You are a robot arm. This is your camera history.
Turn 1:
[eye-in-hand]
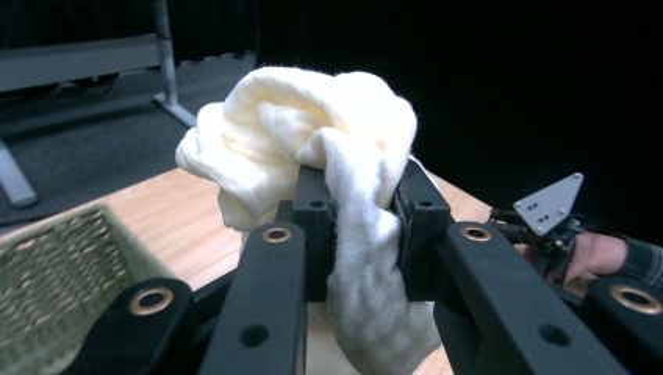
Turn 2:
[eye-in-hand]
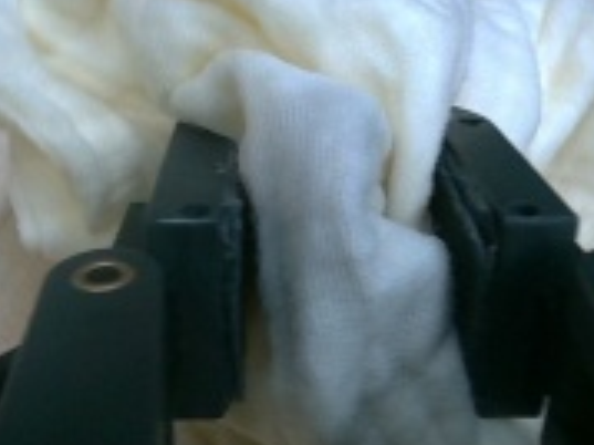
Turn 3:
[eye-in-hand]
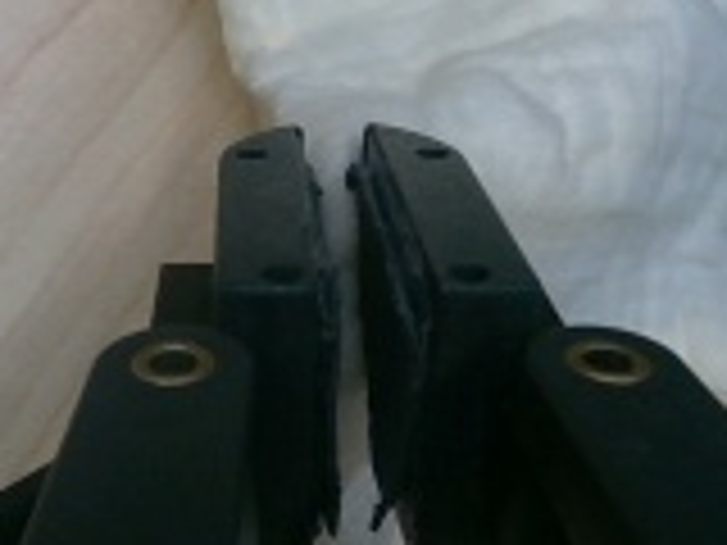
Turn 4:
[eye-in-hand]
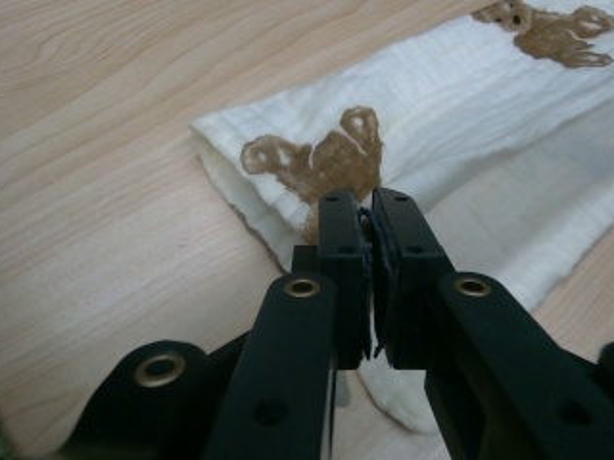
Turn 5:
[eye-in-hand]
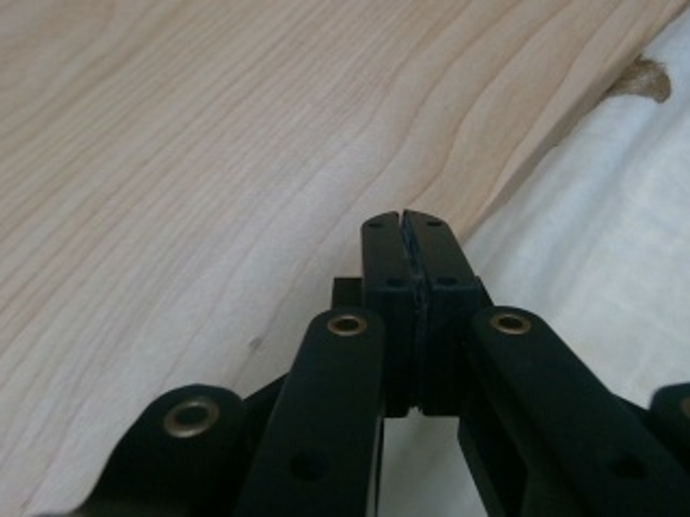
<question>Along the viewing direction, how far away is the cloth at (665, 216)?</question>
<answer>Approximately 5.2 inches</answer>
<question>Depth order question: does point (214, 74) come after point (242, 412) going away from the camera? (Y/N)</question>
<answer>Y</answer>
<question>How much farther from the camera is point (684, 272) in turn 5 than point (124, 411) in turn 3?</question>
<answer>2.2 inches</answer>
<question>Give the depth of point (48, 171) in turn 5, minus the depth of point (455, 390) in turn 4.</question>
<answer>2.8 inches</answer>
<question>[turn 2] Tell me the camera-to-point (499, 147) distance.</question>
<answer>Approximately 3.6 inches</answer>
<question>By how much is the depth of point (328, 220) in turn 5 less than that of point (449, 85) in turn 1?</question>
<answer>32.3 inches</answer>
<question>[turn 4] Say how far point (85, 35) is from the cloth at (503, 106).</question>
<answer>Approximately 8.5 inches</answer>
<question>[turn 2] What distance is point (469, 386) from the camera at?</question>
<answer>Approximately 3.4 inches</answer>
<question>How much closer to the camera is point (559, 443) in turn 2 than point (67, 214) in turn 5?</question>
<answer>2.4 inches</answer>
